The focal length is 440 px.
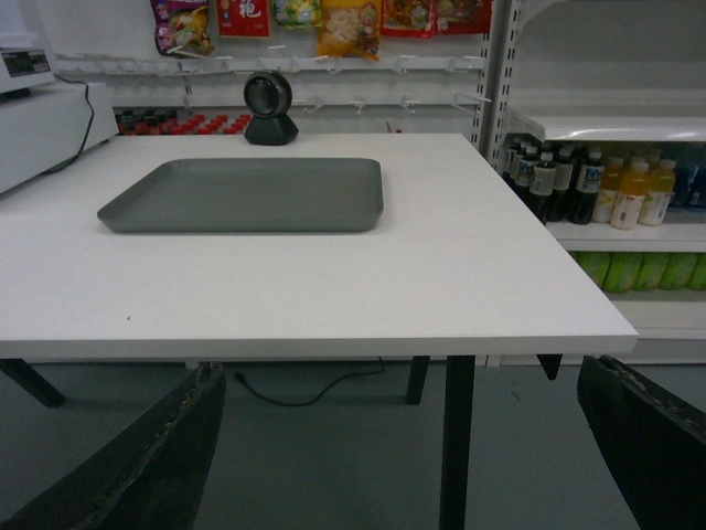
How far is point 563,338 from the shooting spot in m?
0.358

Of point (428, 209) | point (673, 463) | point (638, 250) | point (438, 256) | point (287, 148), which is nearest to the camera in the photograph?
point (673, 463)

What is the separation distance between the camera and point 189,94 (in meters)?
1.319

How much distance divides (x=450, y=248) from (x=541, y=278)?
10.0 centimetres

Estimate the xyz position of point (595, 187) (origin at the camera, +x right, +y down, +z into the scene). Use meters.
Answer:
(0.651, -0.240, 1.224)

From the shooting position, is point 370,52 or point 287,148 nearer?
point 287,148

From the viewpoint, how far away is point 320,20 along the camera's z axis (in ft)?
3.925

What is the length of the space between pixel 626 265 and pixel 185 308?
1.382 meters

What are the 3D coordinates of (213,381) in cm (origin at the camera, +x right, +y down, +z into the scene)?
(-3.1, 2.3, 9.3)

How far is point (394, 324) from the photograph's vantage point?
37.0 cm

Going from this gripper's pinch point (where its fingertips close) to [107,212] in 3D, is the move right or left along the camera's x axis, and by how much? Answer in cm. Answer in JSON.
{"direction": "left", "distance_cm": 32.3}

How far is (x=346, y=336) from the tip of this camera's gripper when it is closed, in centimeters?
25.6

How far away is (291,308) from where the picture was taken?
1.271 feet

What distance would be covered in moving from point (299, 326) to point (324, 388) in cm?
98.4

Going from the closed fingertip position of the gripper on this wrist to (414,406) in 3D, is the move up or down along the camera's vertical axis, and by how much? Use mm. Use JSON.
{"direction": "down", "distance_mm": 351}

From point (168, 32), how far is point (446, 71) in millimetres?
788

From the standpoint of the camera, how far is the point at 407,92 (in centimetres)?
132.2

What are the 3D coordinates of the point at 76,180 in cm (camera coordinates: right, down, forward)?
(-45.0, -14.7, 69.5)

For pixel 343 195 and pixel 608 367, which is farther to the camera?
pixel 343 195

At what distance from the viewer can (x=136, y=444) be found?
7.3 centimetres

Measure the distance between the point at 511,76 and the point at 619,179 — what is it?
0.432 metres

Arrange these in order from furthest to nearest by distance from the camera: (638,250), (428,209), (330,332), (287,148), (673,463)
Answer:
(638,250) > (287,148) > (428,209) > (330,332) > (673,463)

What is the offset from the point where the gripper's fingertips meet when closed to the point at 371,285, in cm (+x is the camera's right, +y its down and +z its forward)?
(0.1, -1.2, 31.9)

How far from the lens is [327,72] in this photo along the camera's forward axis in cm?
129.3

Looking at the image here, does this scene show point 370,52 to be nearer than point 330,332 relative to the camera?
No

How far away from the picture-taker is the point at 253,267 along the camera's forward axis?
1.479 feet

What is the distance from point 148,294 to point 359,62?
1079 mm
